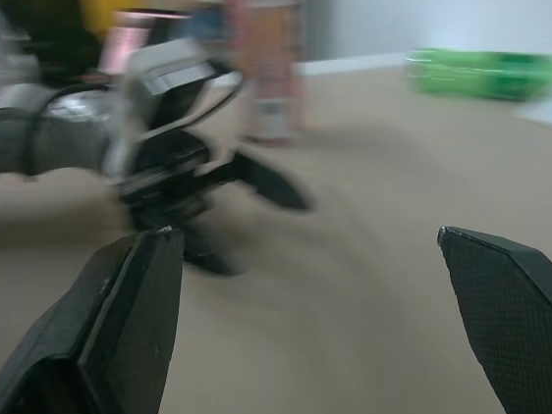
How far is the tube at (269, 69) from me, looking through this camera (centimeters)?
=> 38 centimeters.
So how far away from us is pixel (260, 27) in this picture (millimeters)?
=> 359 millimeters.
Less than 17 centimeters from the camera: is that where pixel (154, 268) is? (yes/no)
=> Yes.
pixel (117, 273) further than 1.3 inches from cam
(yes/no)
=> Yes.
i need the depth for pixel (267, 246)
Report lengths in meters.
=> 0.27 meters.
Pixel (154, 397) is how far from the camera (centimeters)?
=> 7 centimeters.
